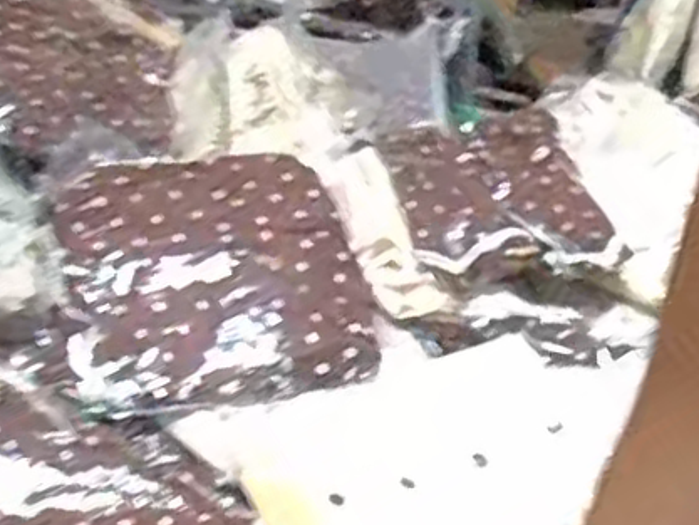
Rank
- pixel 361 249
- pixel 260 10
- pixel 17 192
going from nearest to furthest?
pixel 361 249, pixel 17 192, pixel 260 10

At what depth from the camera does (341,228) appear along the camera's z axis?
3.074 feet

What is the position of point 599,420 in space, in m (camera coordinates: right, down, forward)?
(0.196, 0.124, 0.842)

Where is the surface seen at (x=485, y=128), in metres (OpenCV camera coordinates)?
(0.142, -0.141, 1.134)

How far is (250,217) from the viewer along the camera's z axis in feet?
2.986

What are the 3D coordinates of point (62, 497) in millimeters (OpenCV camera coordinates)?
(-207, 169, 746)

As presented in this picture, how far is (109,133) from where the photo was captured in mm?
1128

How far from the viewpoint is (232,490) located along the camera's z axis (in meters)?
0.805

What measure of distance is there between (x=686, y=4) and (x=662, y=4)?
0.027 m

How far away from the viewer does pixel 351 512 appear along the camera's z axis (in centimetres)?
78.4

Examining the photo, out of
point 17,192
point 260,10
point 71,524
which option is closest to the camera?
point 71,524

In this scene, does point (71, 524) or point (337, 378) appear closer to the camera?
point (71, 524)

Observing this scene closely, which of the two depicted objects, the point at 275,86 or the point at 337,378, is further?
the point at 275,86

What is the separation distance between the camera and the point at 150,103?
120.3 cm

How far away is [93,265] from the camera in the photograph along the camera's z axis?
87.7cm

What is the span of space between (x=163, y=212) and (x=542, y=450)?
37.4 cm

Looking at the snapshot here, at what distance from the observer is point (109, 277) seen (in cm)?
87.0

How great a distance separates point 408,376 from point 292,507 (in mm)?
157

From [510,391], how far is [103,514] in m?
0.339

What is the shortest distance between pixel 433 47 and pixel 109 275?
0.641m

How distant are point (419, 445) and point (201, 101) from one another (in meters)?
0.516

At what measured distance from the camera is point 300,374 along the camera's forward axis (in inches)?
33.57

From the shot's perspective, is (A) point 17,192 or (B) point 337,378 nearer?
(B) point 337,378
